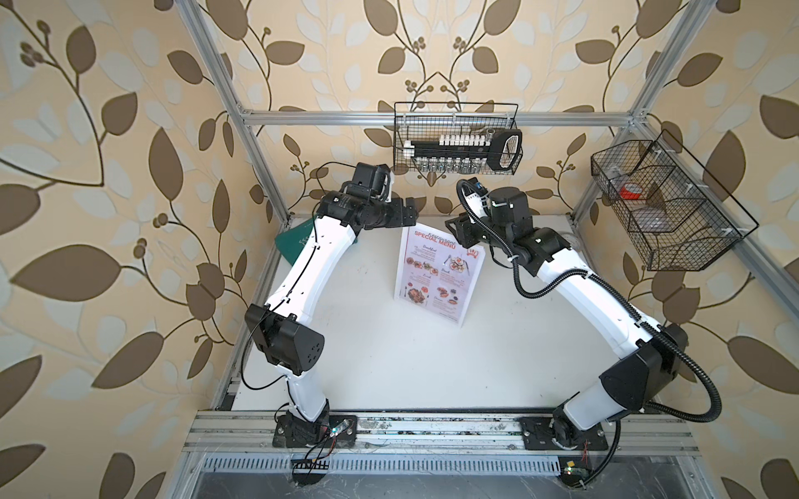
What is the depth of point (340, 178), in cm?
113.4
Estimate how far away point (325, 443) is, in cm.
73.4
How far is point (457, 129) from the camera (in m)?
0.941
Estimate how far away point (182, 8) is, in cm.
71.8
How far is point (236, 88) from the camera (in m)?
0.891
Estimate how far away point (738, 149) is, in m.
0.644
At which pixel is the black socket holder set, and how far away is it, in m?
(499, 149), 0.858 m
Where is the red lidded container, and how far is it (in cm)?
(629, 191), 82.2 cm
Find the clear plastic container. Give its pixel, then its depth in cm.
(648, 220), 73.9 cm
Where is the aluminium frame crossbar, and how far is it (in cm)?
(244, 117), 93.0 cm
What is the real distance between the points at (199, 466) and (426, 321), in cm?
65.1
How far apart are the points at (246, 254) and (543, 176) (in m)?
1.066
